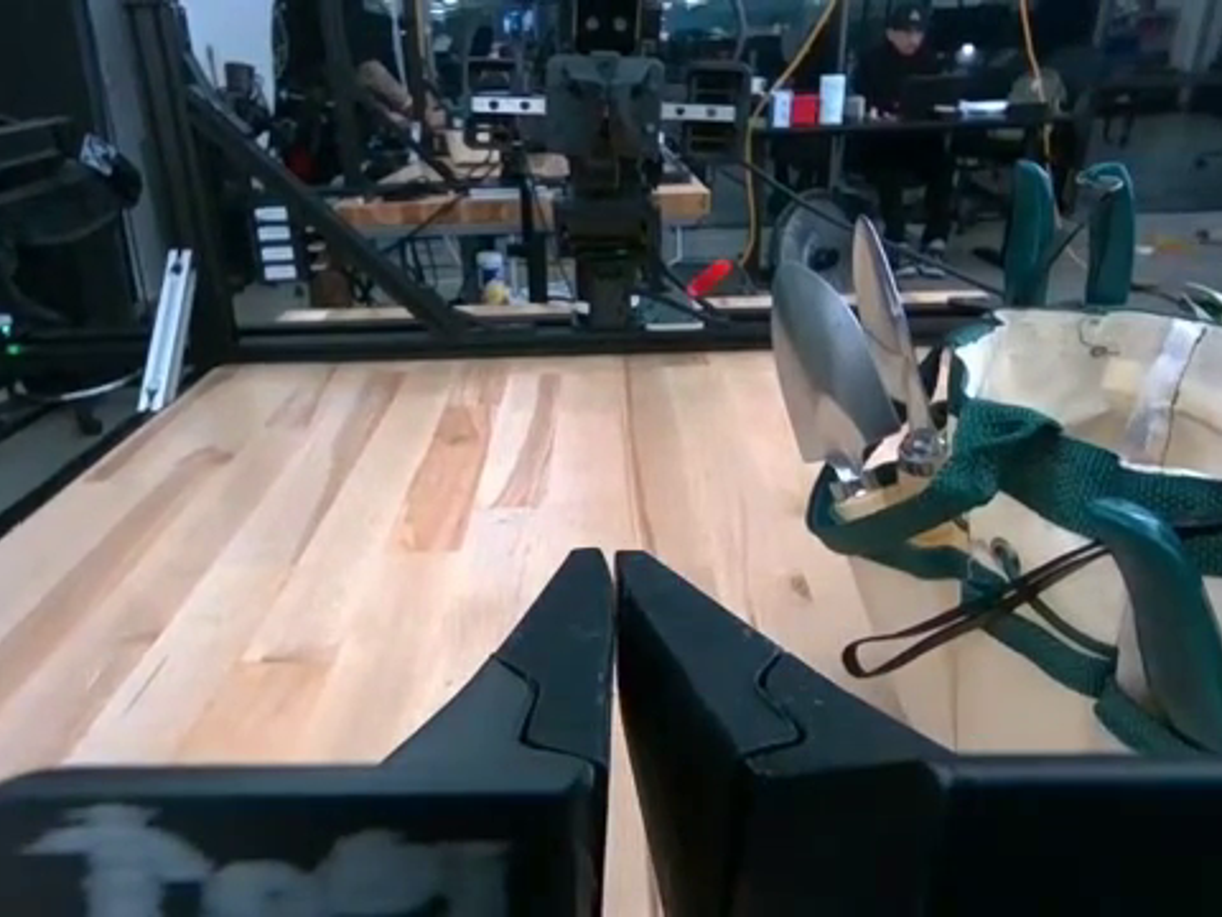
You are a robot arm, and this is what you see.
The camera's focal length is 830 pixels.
Input: Hey, which is nearer the camera, the small trowel at 841,411 or the bag at 1118,408?
Output: small trowel
Input: Estimate the actual length of the small trowel at 841,411. I need it in inches.
Output: 3
